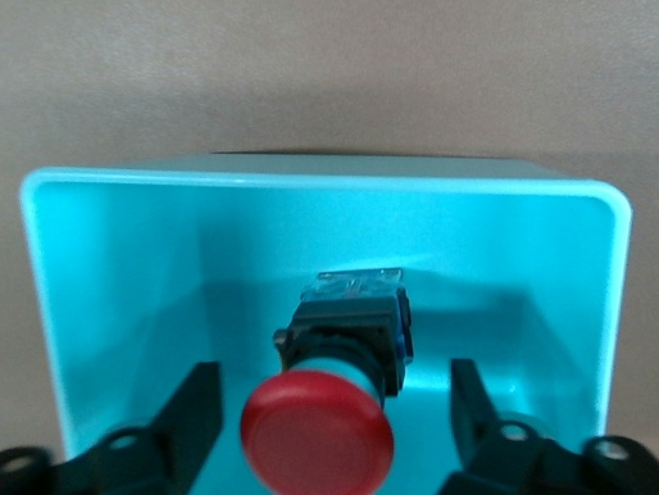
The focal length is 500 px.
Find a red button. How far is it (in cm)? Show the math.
Pixel: (319, 432)
Edge pixels: (240, 431), (391, 431)
Size in the image = 391 - 240 = 151 px
Physical size ≈ 3.6 cm
Depth = focal length × physical size / size in the image = 500 × 3.6 / 151 = 11.9 cm
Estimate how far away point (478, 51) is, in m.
0.165
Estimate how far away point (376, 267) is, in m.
0.187
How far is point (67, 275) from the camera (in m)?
0.131
